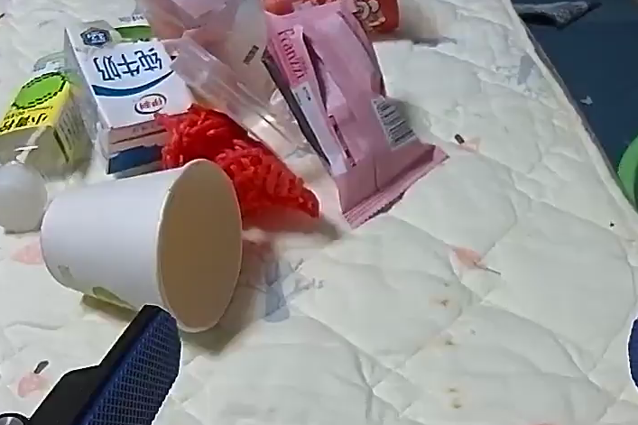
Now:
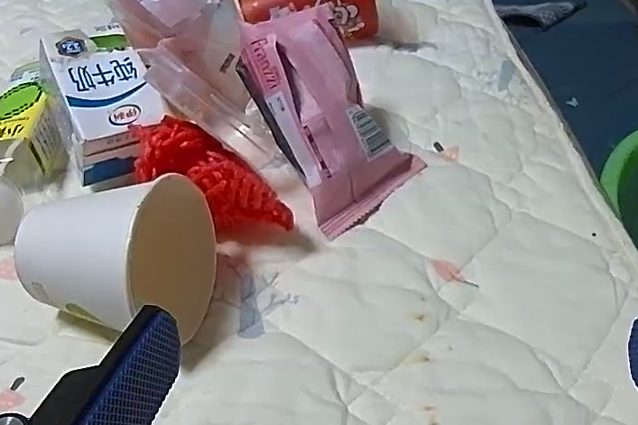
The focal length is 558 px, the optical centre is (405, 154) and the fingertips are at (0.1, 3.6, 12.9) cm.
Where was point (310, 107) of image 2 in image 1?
[336, 97]
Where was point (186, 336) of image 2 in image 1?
[209, 322]
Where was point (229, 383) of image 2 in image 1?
[255, 365]
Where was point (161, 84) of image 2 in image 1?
[188, 73]
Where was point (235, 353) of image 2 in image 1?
[260, 336]
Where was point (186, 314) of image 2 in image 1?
[209, 301]
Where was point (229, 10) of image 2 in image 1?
[254, 2]
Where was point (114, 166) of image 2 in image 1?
[139, 154]
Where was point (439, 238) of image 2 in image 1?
[462, 226]
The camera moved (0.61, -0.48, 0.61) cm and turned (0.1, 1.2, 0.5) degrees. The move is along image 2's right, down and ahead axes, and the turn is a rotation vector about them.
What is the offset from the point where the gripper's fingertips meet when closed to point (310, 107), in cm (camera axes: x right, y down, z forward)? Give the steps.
Same point in image 1: (336, 97)
Lens distortion: small
With the camera's turn undone = (336, 97) rotated by (-0.1, -1.2, -0.5) degrees = (324, 98)
Shift in x = 324 - 310 = 14 px
Pixels from centre = 324 - 405 = -81 px
Depth = (focal length * move right - pixels from centre * move ahead) / shift = (558 * 0.61 - (-81) * 0.61) / 14 = (340.38 - (-49.41)) / 14 = 389.79 / 14 = 27.8 cm
Right of the camera = (x - centre x) * depth / focal length = (310 - 405) * 27.8 / 558 = -4.7 cm
Down from the camera = (y - centre y) * depth / focal length = (107 - 154) * 27.8 / 558 = -2.3 cm
From the fingertips = (right, down, depth) - fingertips = (-4.7, -2.3, 27.8) - (0.1, 3.6, 12.9) = (-4.8, -5.9, 14.9) cm
Is that point where the fingertips would close? no
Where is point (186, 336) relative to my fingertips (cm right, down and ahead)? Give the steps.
Same point in image 1: (209, 322)
Lens distortion: too large to triangulate
Depth by eye ~ 22.3 cm
Right of the camera ~ -9.6 cm
Down from the camera ~ 8.0 cm
From the fingertips = (right, down, depth) - fingertips = (-9.6, 8.0, 22.3) - (0.1, 3.6, 12.9) = (-9.7, 4.4, 9.4) cm
Is that point where the fingertips would close? no
